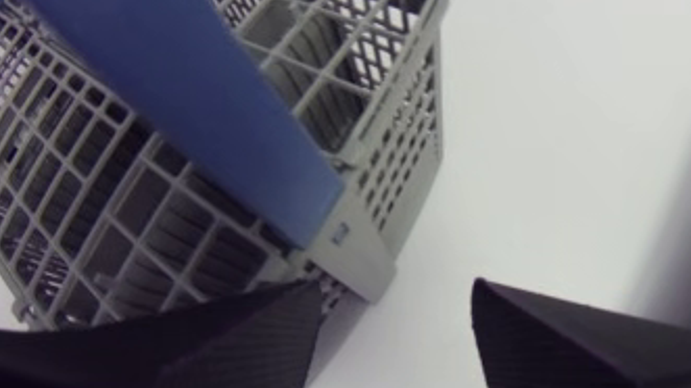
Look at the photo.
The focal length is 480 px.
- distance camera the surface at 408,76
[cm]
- Around 12.6 cm
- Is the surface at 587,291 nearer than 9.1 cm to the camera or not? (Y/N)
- N
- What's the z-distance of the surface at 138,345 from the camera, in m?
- Around 0.067 m
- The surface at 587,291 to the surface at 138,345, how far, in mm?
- Around 196 mm
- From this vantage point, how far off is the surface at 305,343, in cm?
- Around 12.0 cm
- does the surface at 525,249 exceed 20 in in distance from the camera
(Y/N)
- N
